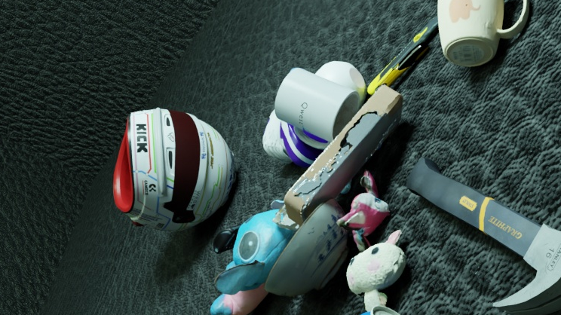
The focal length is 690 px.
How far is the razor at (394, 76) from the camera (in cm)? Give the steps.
Edges: (367, 100), (426, 44)
True size parallel to the image plane ≈ 12.0 cm
Size in pixels = √((426 - 367)² + (100 - 44)²) = 81 px
Depth = focal length · true size / size in pixels = 690 · 12.0 / 81 = 102.2 cm
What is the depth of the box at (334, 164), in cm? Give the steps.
Edges: (400, 94), (284, 225)
True size parallel to the image plane ≈ 23.5 cm
Size in pixels = √((400 - 284)² + (225 - 94)²) = 175 px
Depth = focal length · true size / size in pixels = 690 · 23.5 / 175 = 92.7 cm
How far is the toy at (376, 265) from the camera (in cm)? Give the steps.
Edges: (349, 288), (405, 254)
True size parallel to the image plane ≈ 7.4 cm
Size in pixels = √((405 - 349)² + (288 - 254)²) = 66 px
Depth = focal length · true size / size in pixels = 690 · 7.4 / 66 = 77.4 cm
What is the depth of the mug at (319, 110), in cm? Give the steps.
Edges: (353, 66), (296, 133)
True size parallel to the image plane ≈ 13.2 cm
Size in pixels = √((353 - 296)² + (133 - 66)²) = 88 px
Depth = focal length · true size / size in pixels = 690 · 13.2 / 88 = 103.5 cm
